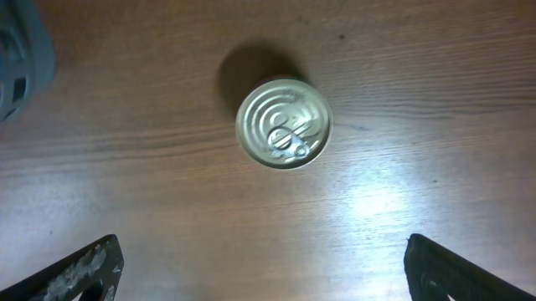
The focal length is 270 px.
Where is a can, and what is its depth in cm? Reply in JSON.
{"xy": [284, 124], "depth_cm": 21.5}
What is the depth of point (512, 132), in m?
0.254
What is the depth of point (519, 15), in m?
0.212
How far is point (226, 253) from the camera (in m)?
0.319
